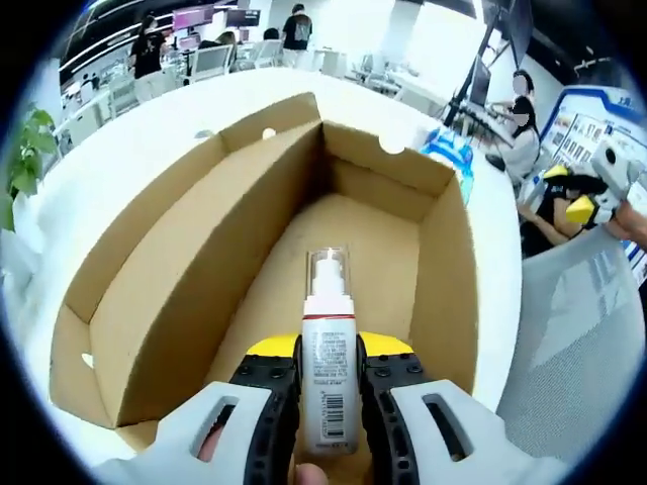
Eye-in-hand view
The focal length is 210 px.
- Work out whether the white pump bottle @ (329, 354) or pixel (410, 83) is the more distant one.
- Pixel (410, 83)
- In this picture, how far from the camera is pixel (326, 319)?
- 10.5 cm
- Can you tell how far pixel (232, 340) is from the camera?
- 14.5 cm
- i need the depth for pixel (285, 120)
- 21.4 cm
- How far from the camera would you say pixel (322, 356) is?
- 9.5 cm
